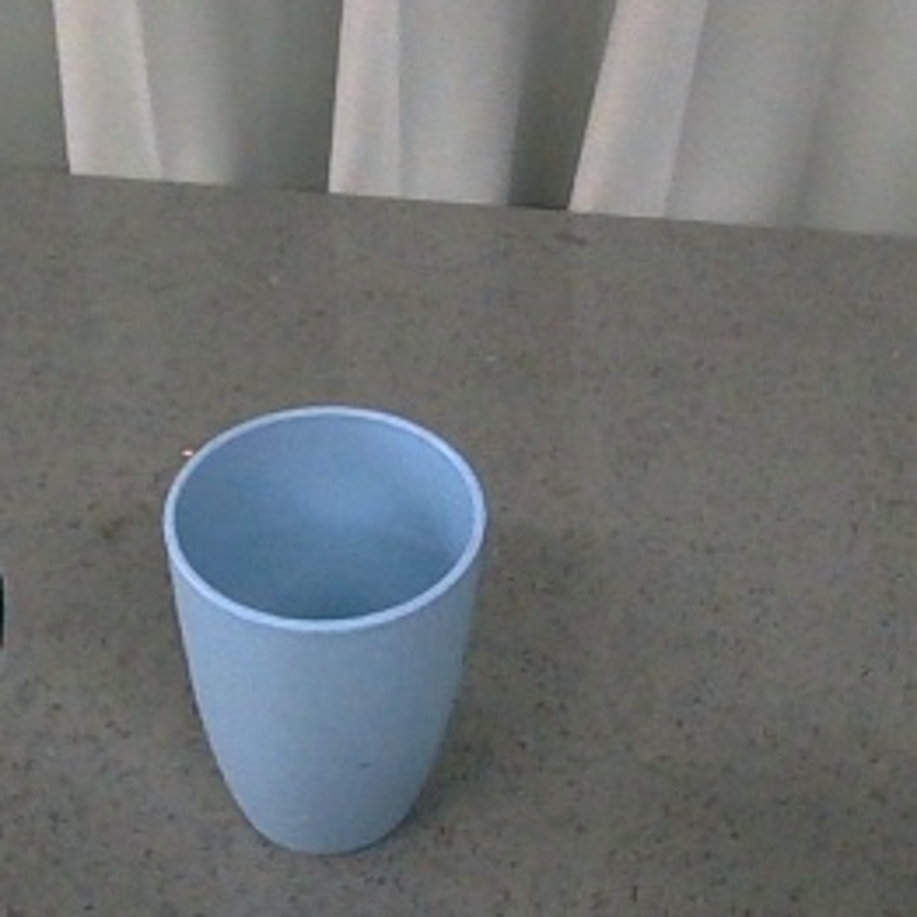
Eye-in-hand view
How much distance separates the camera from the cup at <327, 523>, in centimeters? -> From the viewpoint of this photo, the cup at <327, 523> is 38.9 centimeters away.
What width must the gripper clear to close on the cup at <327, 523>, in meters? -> The cup at <327, 523> is roughly 0.067 meters across.
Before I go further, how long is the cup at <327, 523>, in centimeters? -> Tip to tip, the cup at <327, 523> measures about 11.7 centimeters.
